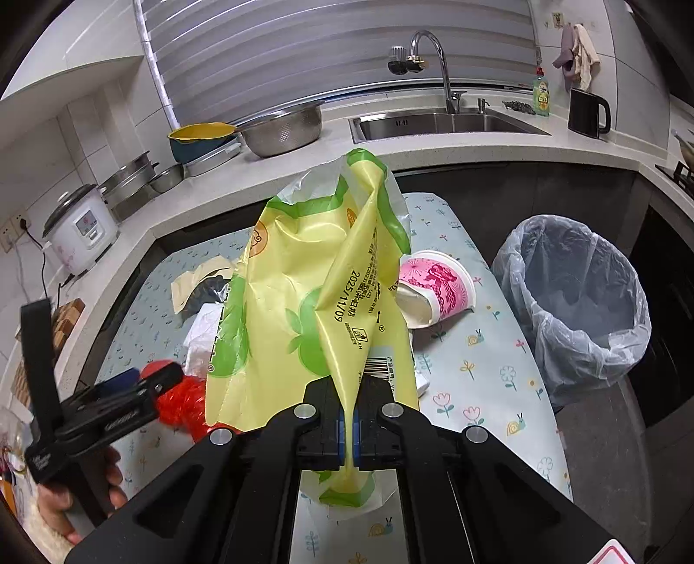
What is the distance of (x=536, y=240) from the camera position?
1.122 ft

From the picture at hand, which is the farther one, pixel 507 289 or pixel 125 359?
pixel 125 359

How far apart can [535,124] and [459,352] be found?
86.2cm

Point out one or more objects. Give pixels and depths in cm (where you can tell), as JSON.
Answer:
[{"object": "yellow-green wrapper", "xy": [312, 304]}, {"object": "tipped pink cup", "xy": [434, 289], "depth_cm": 21.7}, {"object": "speckled white counter", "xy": [434, 152], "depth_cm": 47.3}]

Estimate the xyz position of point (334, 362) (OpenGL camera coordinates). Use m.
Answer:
(-0.005, -0.025, -0.092)

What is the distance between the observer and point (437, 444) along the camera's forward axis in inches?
2.43

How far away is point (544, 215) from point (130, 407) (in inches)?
20.34

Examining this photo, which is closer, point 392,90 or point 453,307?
point 453,307

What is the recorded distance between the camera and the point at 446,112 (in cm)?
78.7

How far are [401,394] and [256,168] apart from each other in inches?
26.31

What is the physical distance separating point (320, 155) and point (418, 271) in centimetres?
44.0

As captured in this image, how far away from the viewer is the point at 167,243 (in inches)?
23.46

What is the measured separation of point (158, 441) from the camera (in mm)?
226

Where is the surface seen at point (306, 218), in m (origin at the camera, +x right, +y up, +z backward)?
(-0.021, 0.037, -0.133)

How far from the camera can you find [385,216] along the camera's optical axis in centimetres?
12.0

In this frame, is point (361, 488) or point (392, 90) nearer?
point (361, 488)

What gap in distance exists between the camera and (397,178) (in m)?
0.52

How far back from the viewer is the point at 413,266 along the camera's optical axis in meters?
0.25
